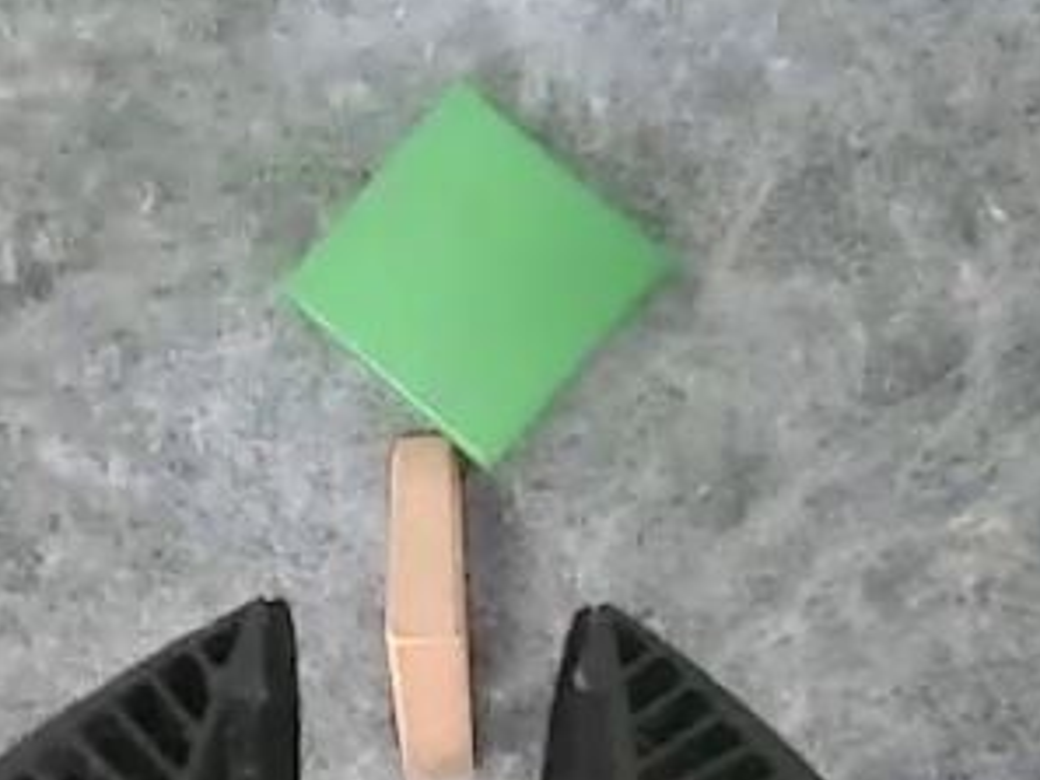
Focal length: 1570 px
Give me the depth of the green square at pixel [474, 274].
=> ~199 mm.
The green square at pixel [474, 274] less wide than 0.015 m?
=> No.
